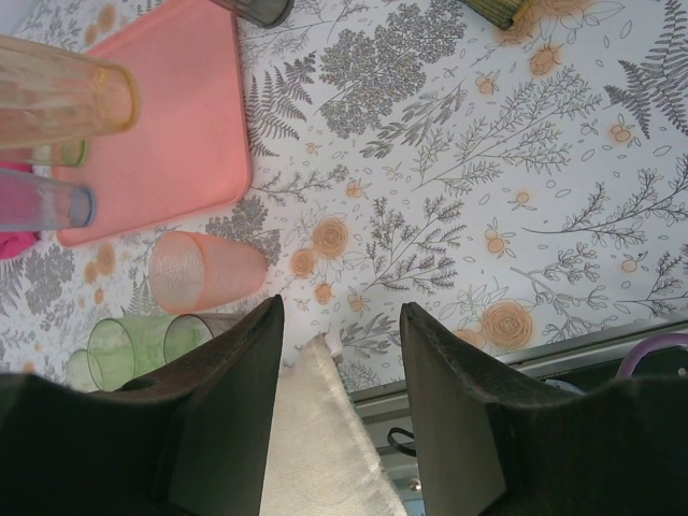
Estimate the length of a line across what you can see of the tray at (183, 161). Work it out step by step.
Actual size ~ 27.2 cm
Edge pixels: (135, 21), (156, 224)
Apparent size = sqrt((156 - 135)**2 + (224 - 21)**2) = 204 px
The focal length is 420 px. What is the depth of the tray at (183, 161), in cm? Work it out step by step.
Depth = focal length * actual size / apparent size = 420 * 27.2 / 204 = 56.0 cm
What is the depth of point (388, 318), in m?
0.39
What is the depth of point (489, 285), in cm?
34.7
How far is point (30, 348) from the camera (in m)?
0.69
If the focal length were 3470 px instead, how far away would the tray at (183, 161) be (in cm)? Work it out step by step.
Depth = focal length * actual size / apparent size = 3470 * 27.2 / 204 = 462.7 cm
